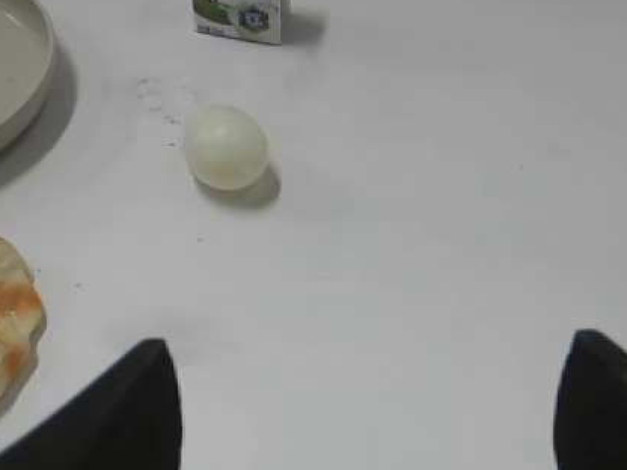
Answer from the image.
* **which nearer the surface at x=249, y=359 vs the surface at x=67, y=146:** The surface at x=249, y=359
* **the surface at x=80, y=469 range from camera:** 84 millimetres
* **depth reading for the surface at x=296, y=152:** 467 millimetres
* **camera proximity the surface at x=133, y=178 vs the surface at x=531, y=300:** The surface at x=531, y=300
